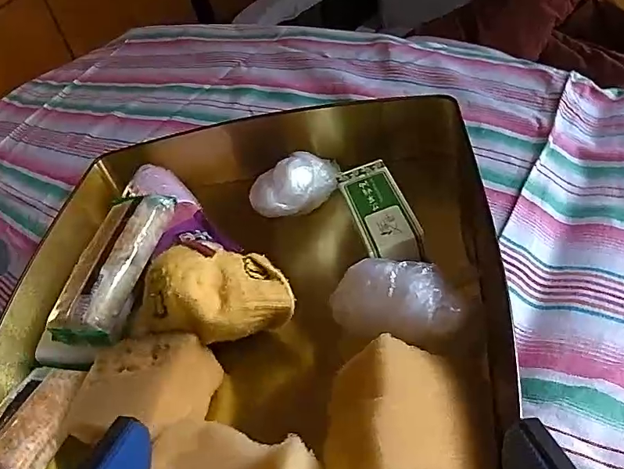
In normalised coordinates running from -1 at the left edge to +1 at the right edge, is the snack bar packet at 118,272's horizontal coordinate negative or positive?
negative

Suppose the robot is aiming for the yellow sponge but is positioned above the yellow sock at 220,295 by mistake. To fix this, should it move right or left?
right

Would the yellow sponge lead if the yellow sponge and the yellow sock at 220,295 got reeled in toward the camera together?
yes

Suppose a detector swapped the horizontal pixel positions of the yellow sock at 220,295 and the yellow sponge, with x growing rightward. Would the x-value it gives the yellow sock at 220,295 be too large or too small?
too large

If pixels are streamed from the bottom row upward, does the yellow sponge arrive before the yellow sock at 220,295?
yes

